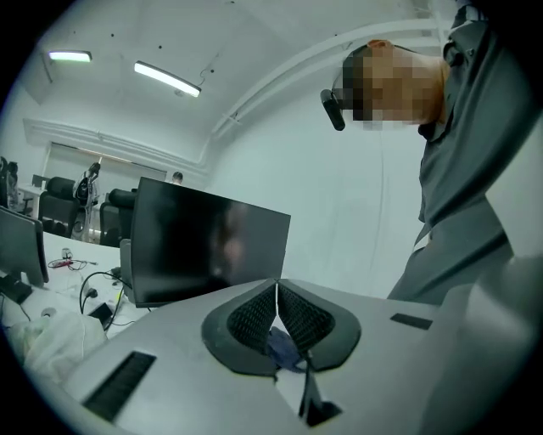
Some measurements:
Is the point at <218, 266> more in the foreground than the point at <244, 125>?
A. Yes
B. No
A

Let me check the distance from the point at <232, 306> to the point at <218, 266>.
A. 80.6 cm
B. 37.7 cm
B

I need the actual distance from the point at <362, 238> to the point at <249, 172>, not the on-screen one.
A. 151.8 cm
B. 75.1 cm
A

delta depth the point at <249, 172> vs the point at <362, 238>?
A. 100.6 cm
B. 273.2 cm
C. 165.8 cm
A

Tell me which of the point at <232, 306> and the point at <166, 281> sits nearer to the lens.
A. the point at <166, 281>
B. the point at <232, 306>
B

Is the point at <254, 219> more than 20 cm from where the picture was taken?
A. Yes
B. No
A

